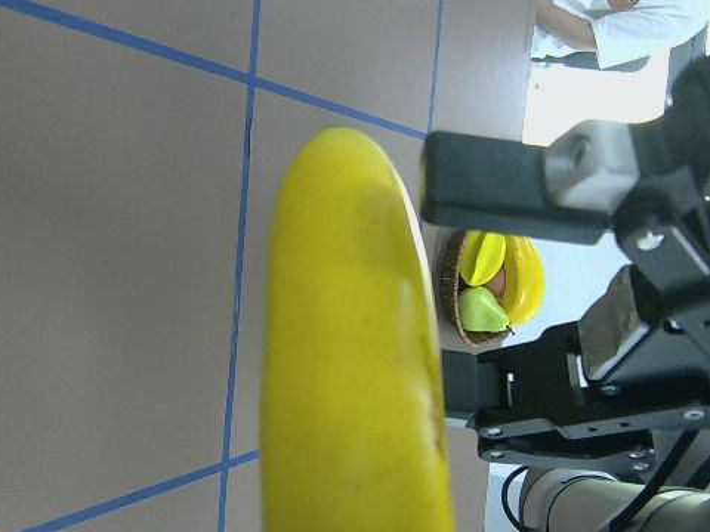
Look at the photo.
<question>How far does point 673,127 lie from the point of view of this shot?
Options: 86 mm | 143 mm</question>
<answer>143 mm</answer>
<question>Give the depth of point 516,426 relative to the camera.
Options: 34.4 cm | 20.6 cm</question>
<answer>20.6 cm</answer>
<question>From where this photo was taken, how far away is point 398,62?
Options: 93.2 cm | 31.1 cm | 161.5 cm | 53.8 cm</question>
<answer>93.2 cm</answer>
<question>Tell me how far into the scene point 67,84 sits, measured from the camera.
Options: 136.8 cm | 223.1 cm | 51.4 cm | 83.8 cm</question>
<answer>51.4 cm</answer>
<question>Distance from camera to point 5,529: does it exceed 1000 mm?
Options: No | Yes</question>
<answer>No</answer>
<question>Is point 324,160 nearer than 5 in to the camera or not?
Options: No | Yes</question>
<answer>No</answer>
